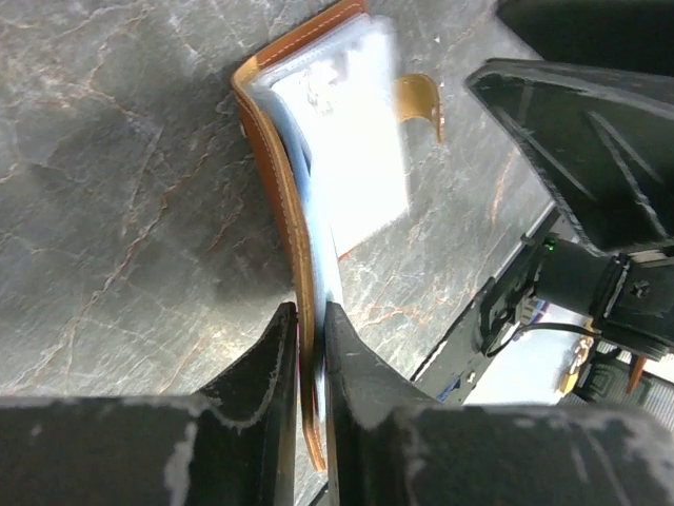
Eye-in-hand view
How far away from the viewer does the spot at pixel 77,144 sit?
~12.1 cm.
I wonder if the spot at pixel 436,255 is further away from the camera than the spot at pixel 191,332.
Yes.
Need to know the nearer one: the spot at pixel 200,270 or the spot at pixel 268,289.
The spot at pixel 200,270.
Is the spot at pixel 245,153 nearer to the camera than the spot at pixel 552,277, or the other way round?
The spot at pixel 245,153.
